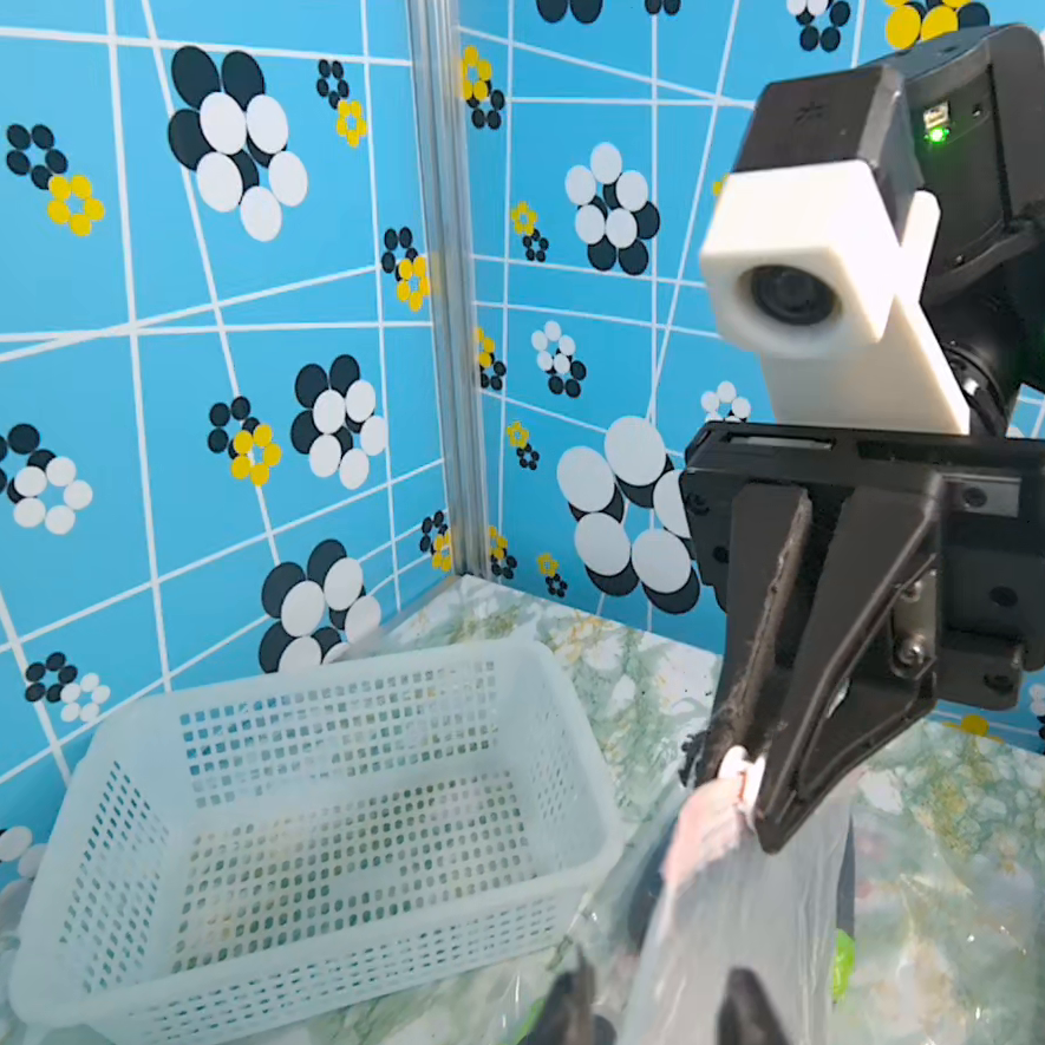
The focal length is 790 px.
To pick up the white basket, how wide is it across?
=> 25.6 cm
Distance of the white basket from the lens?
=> 65.8 cm
